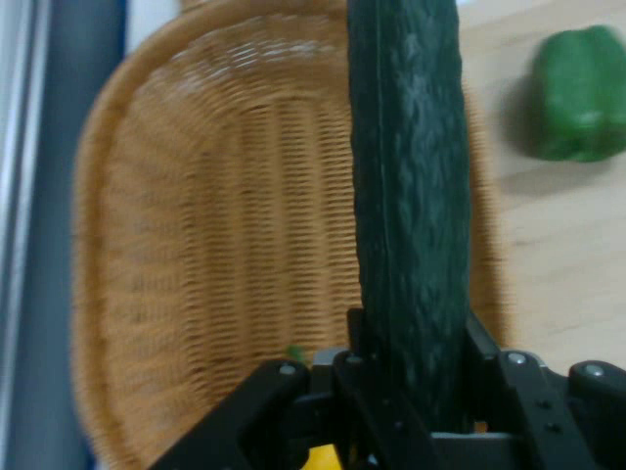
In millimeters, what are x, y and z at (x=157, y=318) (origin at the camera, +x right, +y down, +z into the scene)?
(-109, 59, 417)

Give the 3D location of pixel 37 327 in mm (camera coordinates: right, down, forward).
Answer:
(-293, 99, 634)

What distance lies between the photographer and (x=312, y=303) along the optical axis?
41.6 centimetres

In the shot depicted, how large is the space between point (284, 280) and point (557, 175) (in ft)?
0.672

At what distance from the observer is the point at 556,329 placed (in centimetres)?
39.3

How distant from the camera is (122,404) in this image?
1.238 ft

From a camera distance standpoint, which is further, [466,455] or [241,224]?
[241,224]

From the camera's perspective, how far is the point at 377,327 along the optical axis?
148 millimetres

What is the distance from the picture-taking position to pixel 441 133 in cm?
14.4

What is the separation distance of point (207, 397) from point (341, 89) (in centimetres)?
24.3

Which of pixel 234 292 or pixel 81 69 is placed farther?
pixel 81 69

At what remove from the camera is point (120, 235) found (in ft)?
1.353

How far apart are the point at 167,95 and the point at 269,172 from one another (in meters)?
0.093

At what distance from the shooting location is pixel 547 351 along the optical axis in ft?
1.281

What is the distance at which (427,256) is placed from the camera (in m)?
0.144

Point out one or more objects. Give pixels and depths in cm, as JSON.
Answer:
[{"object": "cucumber", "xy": [409, 196], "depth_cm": 14.3}]

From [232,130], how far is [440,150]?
329 mm

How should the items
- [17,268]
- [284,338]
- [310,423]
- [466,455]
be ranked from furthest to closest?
[17,268] → [284,338] → [310,423] → [466,455]
